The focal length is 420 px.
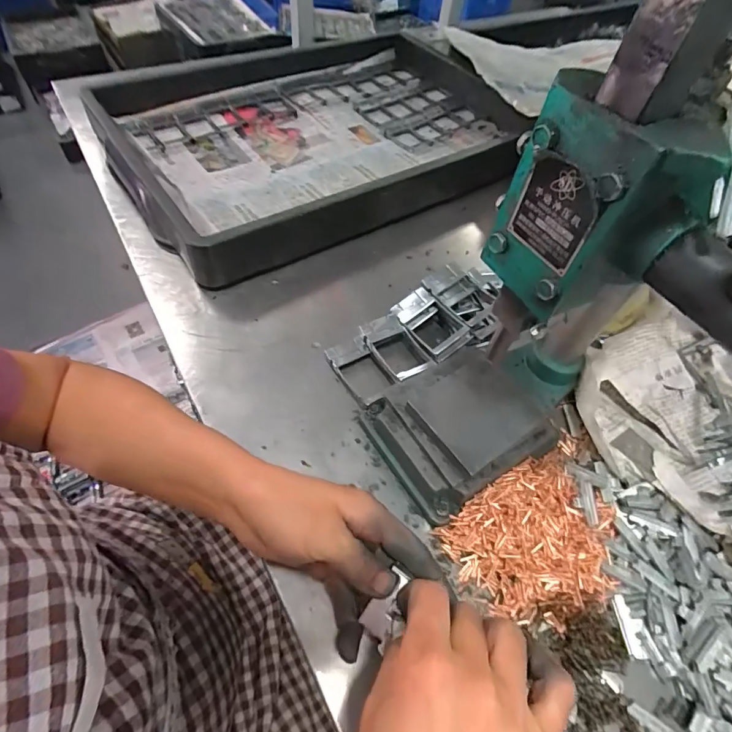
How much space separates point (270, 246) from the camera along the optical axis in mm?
423

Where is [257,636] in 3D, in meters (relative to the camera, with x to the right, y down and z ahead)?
(-0.114, 0.285, 0.445)

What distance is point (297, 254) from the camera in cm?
44.8

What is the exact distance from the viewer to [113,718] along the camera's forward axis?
0.728 feet

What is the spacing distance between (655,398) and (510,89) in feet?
1.545

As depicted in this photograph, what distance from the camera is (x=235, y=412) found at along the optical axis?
0.358 metres

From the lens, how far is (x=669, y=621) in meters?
0.284

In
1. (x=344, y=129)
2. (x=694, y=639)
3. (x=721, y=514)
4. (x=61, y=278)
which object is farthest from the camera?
(x=61, y=278)

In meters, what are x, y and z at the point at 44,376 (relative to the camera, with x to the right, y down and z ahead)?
(-0.234, 0.007, 0.308)

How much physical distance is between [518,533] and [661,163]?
0.251 meters

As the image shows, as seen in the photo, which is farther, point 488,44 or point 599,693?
point 488,44

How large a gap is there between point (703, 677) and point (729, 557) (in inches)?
3.75

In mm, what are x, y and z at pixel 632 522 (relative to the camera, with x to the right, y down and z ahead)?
(203, 119, 322)

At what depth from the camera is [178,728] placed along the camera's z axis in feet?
0.967

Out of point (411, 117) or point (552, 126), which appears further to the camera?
point (411, 117)

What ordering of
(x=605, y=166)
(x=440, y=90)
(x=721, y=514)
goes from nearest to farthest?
1. (x=605, y=166)
2. (x=721, y=514)
3. (x=440, y=90)

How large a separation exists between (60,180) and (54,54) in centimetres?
63.6

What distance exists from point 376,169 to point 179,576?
0.508 m

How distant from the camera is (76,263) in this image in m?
1.471

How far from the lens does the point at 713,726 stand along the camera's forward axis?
25.5cm

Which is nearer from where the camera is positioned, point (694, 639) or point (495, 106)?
point (694, 639)

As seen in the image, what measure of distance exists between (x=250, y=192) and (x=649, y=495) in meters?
0.507

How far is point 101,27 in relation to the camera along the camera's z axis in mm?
1854
